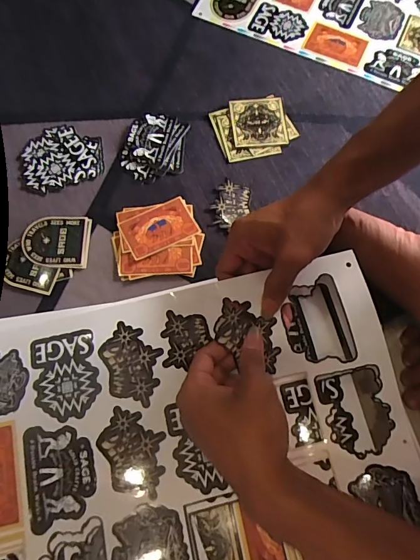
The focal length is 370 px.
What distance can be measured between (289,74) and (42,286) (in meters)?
0.40

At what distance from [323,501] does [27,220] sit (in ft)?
1.30

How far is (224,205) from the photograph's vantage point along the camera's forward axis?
0.43 meters

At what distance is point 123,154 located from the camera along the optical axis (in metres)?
0.45

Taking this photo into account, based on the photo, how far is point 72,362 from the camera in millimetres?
341

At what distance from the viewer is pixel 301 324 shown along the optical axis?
36.5 cm

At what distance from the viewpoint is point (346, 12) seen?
1.727 ft

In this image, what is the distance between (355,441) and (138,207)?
32.6 cm

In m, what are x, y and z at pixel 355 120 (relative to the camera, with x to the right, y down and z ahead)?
(0.181, -0.199, 0.466)

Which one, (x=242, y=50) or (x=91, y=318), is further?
(x=242, y=50)

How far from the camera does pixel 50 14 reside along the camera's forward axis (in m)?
0.52

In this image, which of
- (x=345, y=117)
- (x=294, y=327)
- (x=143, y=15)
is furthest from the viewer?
(x=143, y=15)

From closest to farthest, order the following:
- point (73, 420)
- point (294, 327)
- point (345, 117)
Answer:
point (73, 420) → point (294, 327) → point (345, 117)

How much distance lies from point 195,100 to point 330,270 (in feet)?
0.93

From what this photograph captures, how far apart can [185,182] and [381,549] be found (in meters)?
0.38

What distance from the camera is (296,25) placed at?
514mm

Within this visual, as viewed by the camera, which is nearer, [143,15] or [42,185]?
[42,185]

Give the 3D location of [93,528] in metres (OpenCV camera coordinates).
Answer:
(-0.096, 0.203, 0.306)

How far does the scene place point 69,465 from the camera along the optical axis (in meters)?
0.32

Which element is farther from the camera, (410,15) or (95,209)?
(410,15)

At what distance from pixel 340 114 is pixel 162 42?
26.0cm

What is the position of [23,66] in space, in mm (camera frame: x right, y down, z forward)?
(-253, -291, 507)

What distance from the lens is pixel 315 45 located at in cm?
50.2
